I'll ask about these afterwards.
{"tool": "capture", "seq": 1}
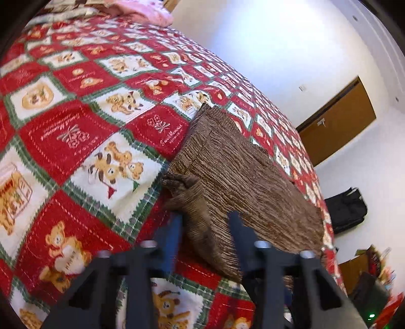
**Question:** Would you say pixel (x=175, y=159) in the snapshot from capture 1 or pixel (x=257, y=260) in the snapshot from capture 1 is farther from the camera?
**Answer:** Looks like pixel (x=175, y=159) in the snapshot from capture 1.

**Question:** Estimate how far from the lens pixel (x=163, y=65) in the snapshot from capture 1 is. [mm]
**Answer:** About 324 mm.

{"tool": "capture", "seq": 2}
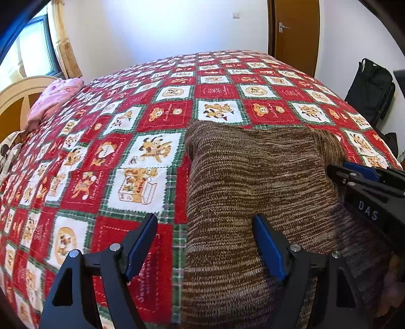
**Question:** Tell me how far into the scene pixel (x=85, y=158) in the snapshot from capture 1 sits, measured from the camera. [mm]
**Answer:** The depth is 112 mm.

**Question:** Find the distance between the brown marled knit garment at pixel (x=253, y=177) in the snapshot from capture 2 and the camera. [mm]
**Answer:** It's 116 mm away.

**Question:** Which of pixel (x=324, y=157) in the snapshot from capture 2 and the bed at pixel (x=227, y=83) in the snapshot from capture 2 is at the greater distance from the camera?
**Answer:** The bed at pixel (x=227, y=83) in the snapshot from capture 2 sits farther back.

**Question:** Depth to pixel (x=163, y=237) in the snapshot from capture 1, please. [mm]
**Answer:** It's 86 mm away.

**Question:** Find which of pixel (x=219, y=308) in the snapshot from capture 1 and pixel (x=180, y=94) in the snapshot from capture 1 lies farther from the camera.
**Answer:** Pixel (x=180, y=94) in the snapshot from capture 1 is further.

